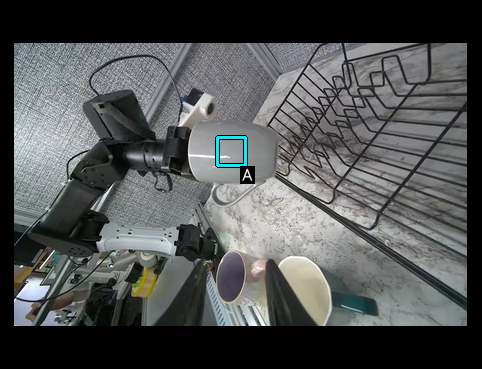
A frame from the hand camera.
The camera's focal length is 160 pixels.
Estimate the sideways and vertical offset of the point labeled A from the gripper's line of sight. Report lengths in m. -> Left 0.000 m / up 0.031 m
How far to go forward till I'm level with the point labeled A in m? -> About 0.119 m
